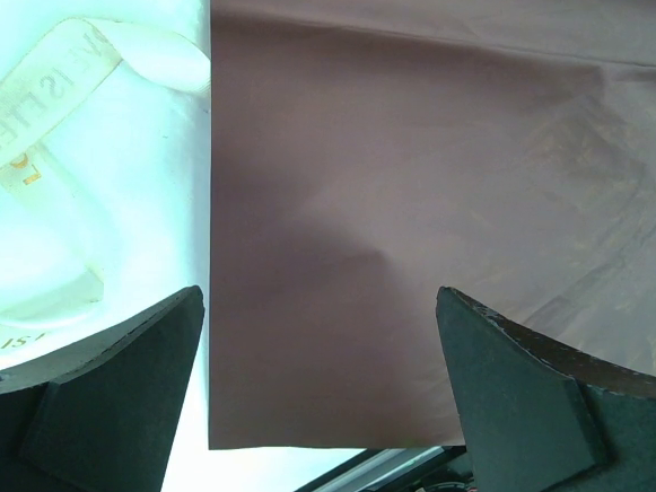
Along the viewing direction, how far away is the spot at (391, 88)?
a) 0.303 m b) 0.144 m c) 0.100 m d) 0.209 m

d

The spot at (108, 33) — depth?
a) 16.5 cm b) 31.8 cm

a

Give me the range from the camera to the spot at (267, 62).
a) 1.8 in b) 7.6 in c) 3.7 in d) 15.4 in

b

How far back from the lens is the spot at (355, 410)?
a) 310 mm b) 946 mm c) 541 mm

a

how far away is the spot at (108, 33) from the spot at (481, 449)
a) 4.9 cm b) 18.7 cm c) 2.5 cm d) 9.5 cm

b

